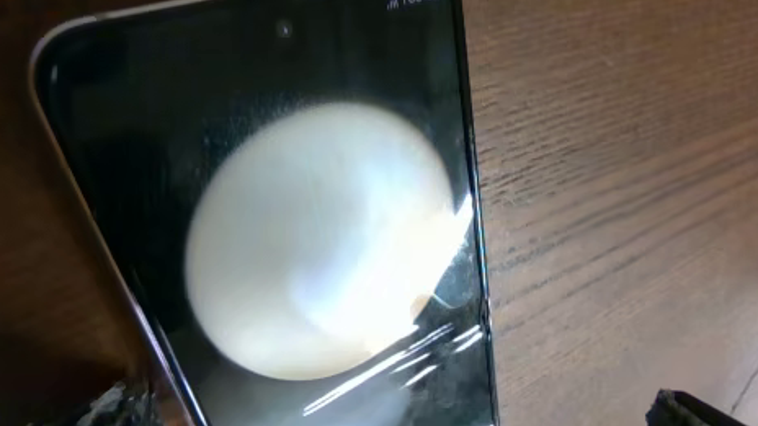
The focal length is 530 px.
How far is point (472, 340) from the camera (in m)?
0.134
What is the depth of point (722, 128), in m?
0.192
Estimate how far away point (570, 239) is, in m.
0.159
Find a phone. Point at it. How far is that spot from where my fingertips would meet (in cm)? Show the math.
Where the fingertips would meet: pixel (406, 415), depth ≈ 9.5 cm
Phone: pixel (255, 110), depth ≈ 8.5 cm
Ahead = object depth − fingertip depth = 8.5 − 9.5 = -1.0 cm
Right of the fingertips ≈ -2.4 cm
Down from the fingertips ≈ -5.3 cm
Distance = √(ahead² + right² + down²) = √((-1.0)² + (-2.4)² + (-5.3)²) = 5.9 cm
